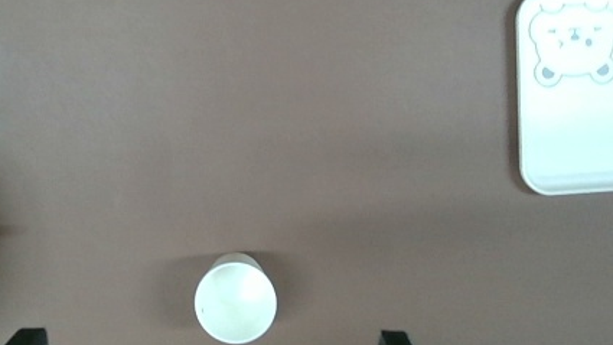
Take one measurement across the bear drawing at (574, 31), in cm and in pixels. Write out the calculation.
True span ≈ 7.6 cm
Edges: (573, 4), (577, 75)
Span in pixels = √((577 - 573)² + (75 - 4)²) = 71 px
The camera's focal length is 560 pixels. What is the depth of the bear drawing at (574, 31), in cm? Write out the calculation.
Distance = focal length × true span / span in pixels = 560 × 7.6 / 71 = 59.9 cm
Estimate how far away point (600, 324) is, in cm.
62.6
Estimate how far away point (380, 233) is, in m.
0.61
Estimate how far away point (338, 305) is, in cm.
61.2
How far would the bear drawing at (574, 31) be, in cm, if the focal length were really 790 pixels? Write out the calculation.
Distance = focal length × true span / span in pixels = 790 × 7.6 / 71 = 84.6 cm
